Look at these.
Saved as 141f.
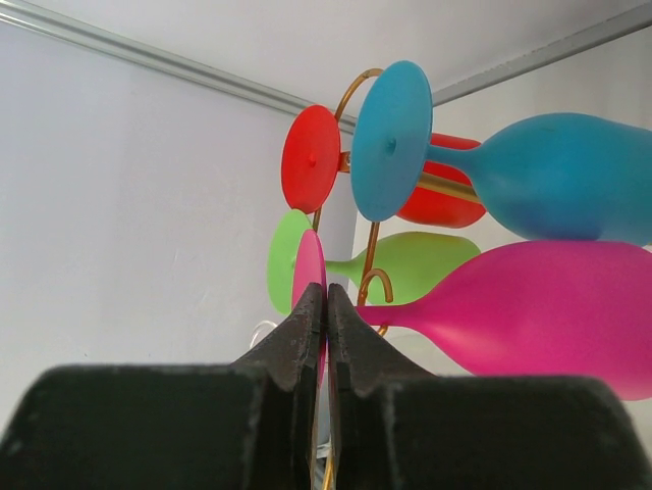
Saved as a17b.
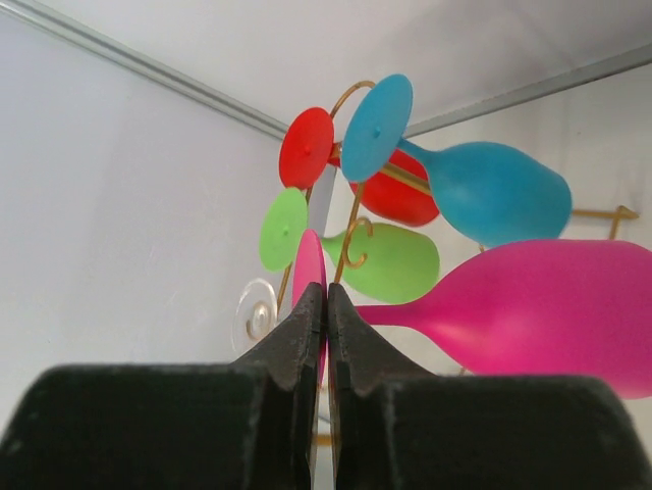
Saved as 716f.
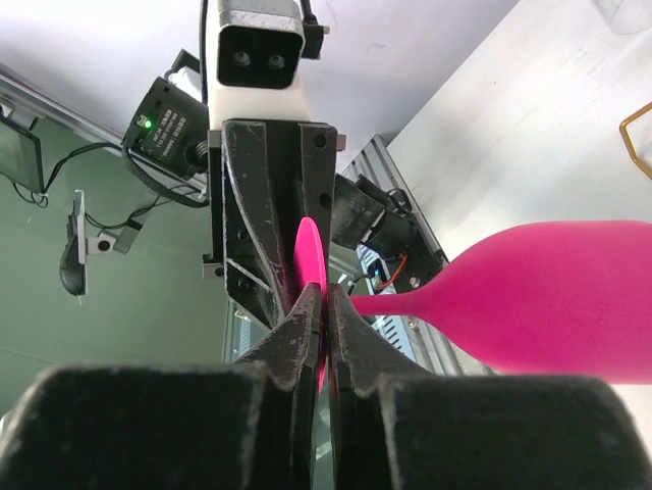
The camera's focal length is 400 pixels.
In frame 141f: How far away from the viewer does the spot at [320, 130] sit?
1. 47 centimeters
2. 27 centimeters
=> 2
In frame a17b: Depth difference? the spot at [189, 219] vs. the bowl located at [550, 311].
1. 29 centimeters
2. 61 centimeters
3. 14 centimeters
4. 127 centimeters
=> 2
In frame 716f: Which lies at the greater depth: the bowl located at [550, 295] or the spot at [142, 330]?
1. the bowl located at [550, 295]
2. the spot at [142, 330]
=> 2
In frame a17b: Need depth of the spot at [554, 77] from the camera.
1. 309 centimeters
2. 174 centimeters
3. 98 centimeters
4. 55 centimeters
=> 4
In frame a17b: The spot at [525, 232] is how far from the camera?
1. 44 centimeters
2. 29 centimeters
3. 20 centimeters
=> 2
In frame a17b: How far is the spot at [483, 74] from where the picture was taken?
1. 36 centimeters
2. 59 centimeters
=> 2
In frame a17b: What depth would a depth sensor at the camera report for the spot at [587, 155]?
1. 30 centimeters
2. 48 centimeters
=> 2
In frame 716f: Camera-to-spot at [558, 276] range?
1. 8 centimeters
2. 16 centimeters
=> 2
